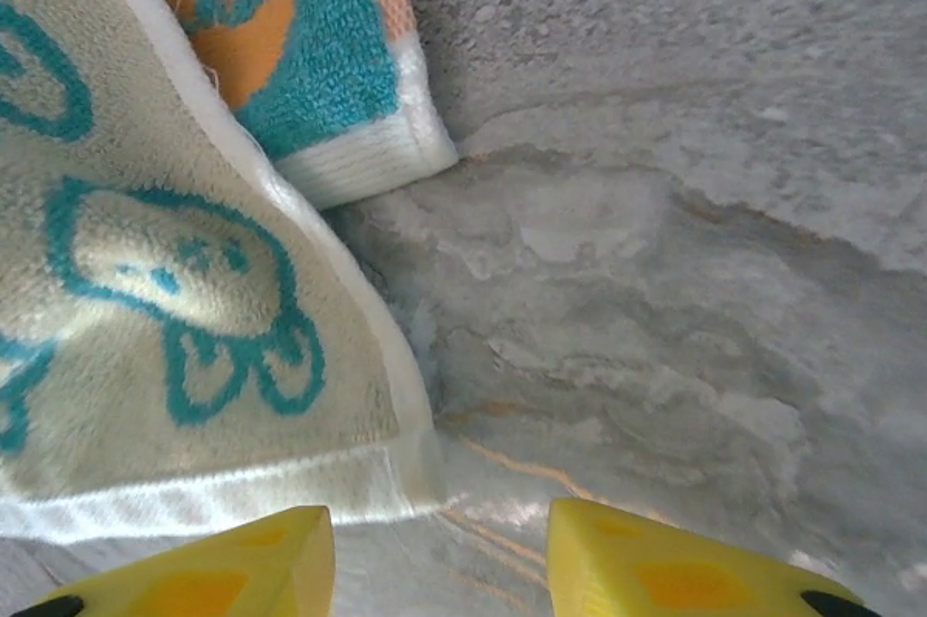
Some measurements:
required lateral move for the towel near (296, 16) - left
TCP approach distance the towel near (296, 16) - 5 centimetres
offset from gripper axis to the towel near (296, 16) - left 3 centimetres and up 7 centimetres
